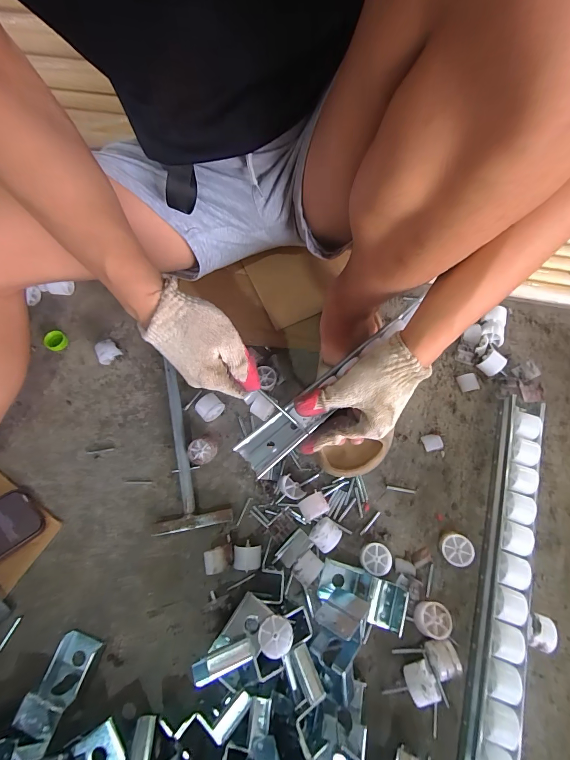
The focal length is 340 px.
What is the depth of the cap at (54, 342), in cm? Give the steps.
Edge pixels: (43, 341), (68, 341)
True span: about 4.0 cm
Span in the image = 68 - 43 = 25 px
Depth = focal length * true span / span in the image = 340 * 4.0 / 25 = 54.4 cm
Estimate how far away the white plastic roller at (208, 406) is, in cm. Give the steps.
Edge pixels: (200, 398), (218, 417)
True span: about 3.7 cm
Span in the image = sqrt((218 - 200)^2 + (417 - 398)^2) = 26 px
Depth = focal length * true span / span in the image = 340 * 3.7 / 26 = 48.4 cm
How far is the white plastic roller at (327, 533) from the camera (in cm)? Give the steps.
Edge pixels: (315, 524), (336, 546)
True span: about 3.8 cm
Span in the image = sqrt((336 - 315)^2 + (546 - 524)^2) = 30 px
Depth = focal length * true span / span in the image = 340 * 3.8 / 30 = 43.1 cm
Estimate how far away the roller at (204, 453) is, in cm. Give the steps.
Edge pixels: (187, 451), (218, 451)
True span: about 4.2 cm
Span in the image = 218 - 187 = 31 px
Depth = focal length * true span / span in the image = 340 * 4.2 / 31 = 46.1 cm
